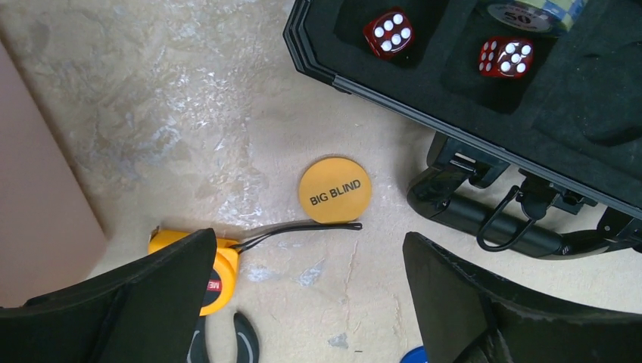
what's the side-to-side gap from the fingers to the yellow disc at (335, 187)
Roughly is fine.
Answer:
With respect to the gripper tips, the lateral displacement of the yellow disc at (335, 187) is 14 mm right.
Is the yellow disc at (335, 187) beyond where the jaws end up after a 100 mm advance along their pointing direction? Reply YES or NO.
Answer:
NO
